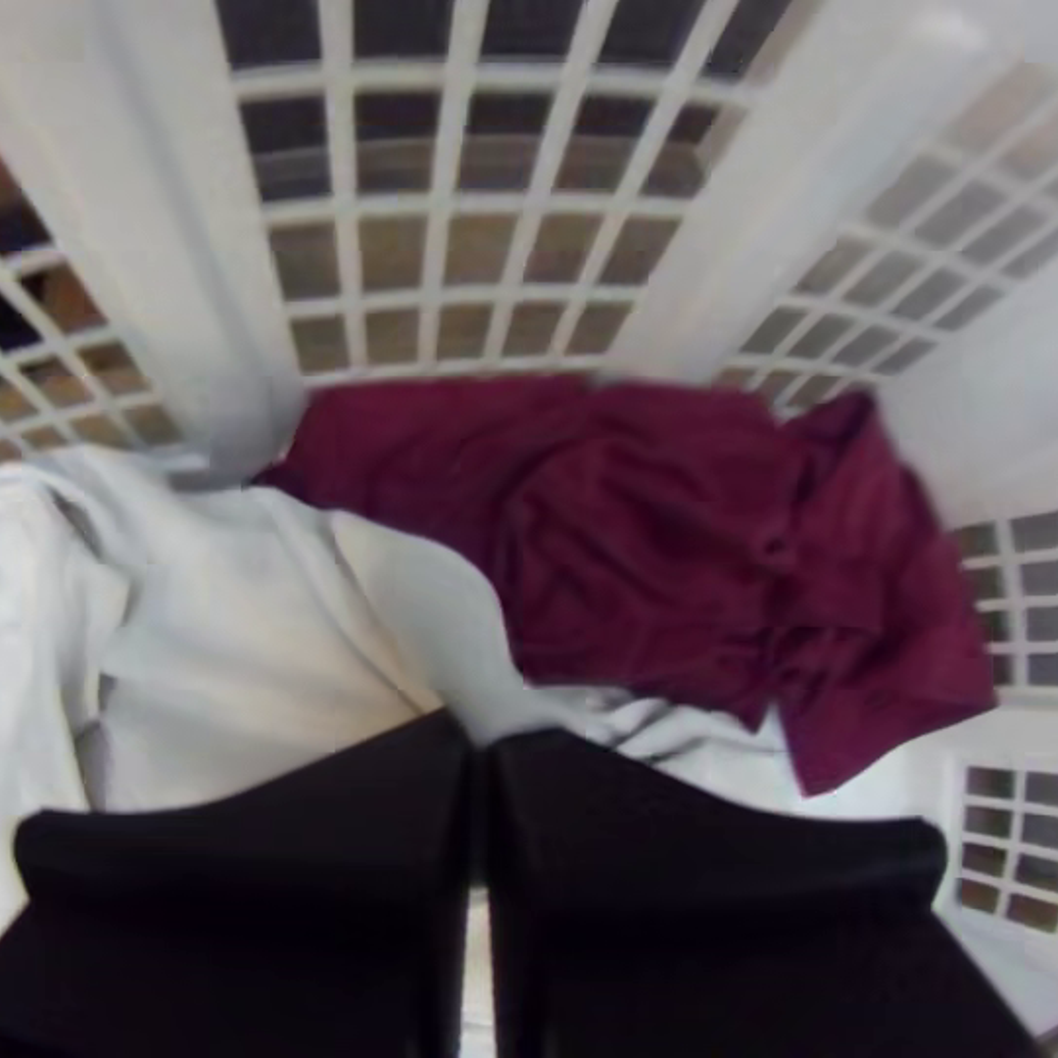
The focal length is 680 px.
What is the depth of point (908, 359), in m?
0.221
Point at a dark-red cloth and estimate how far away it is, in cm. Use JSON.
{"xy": [710, 545], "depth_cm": 21.9}
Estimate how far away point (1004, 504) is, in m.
0.209
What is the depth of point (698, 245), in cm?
15.3
